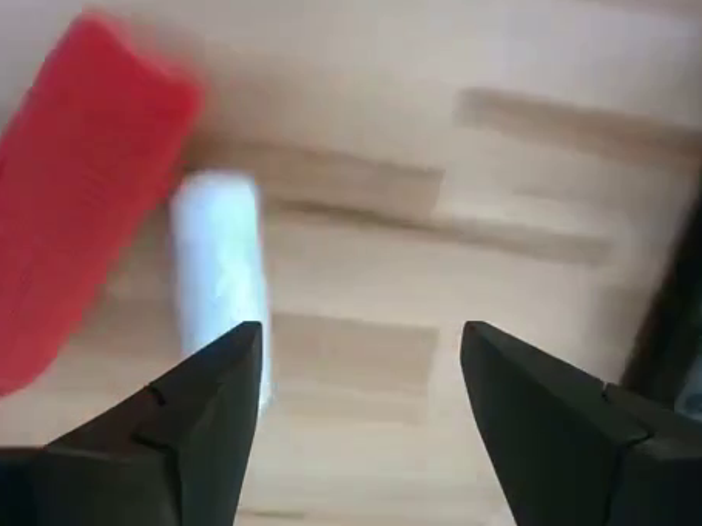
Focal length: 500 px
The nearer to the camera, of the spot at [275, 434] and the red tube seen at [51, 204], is the red tube seen at [51, 204].
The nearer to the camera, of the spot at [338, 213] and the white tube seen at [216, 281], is the white tube seen at [216, 281].
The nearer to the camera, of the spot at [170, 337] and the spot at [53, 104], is the spot at [53, 104].
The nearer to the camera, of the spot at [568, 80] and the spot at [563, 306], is the spot at [568, 80].
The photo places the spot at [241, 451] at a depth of 0.09 meters.
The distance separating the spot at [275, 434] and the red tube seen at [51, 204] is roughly 0.13 meters.
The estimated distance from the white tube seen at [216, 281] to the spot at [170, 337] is 0.05 meters.
